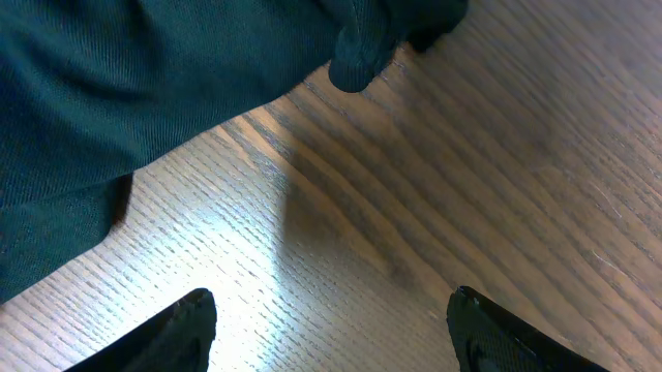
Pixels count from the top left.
1. Distance and direction, both horizontal and vertical, from the gripper's aim to the dark garment near (129, 71)? [mm] No need to be exact.
left 74 mm; up 56 mm
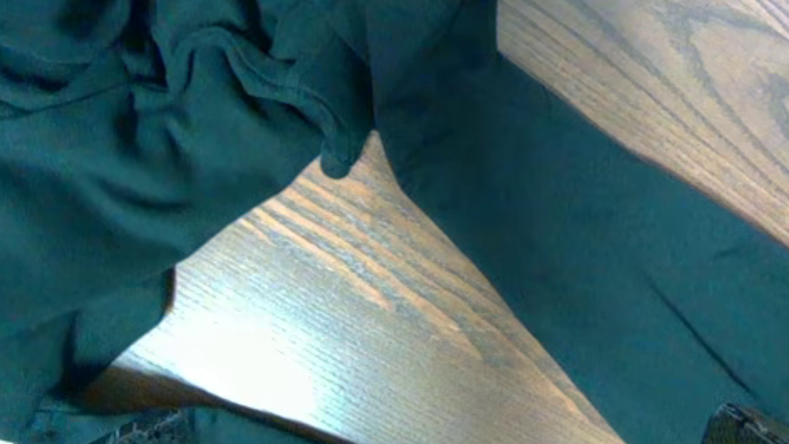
2. Distance and direction, both horizontal and vertical, from the gripper's aim to the trousers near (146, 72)? [mm] No need to be exact.
left 147 mm; up 30 mm
